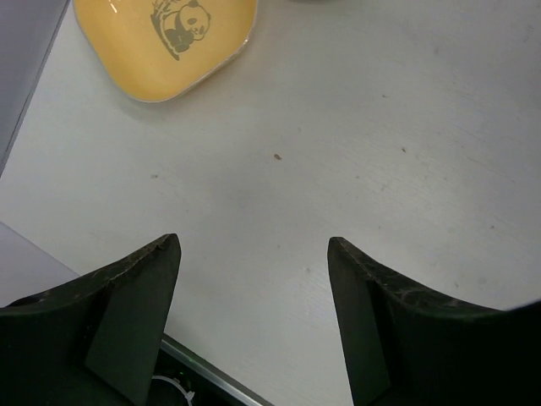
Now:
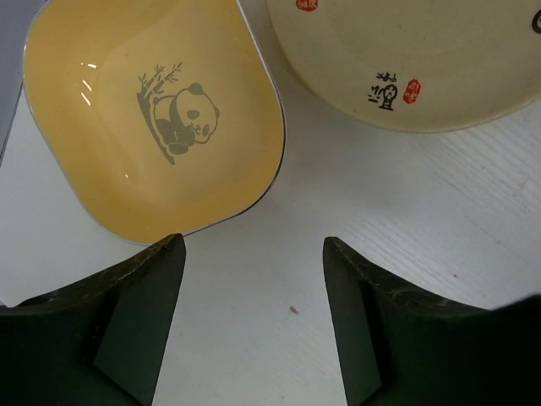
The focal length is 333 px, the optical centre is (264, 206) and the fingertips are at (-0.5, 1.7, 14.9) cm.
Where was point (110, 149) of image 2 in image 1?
[131, 55]
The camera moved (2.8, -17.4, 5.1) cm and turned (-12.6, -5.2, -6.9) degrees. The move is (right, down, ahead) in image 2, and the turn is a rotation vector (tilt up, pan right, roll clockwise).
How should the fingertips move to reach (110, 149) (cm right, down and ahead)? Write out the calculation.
Same point in image 1: (131, 55)
Lens distortion: small
With the camera's turn undone = (131, 55) rotated by (12.6, 5.2, 6.9) degrees = (174, -54)
Shift in y = -54 - 149 = -203 px
Pixels from centre = -54 - 206 = -260 px
Depth = (focal length * move down - pixels from centre * move ahead) / shift = (333 * (-17.4) - (-260) * 5.1) / (-203) = (-5794.2 - (-1326)) / (-203) = -4468.2 / (-203) = 22.0 cm
Right of the camera = (x - centre x) * depth / focal length = (110 - 264) * 22.0 / 333 = -10.2 cm
Down from the camera = (y - centre y) * depth / focal length = (149 - 206) * 22.0 / 333 = -3.8 cm
Offset = (right, down, depth) - fingertips = (-10.2, -3.8, 22.0) - (-0.5, 1.7, 14.9) = (-9.7, -5.5, 7.1) cm
Is that point where the fingertips would close? no
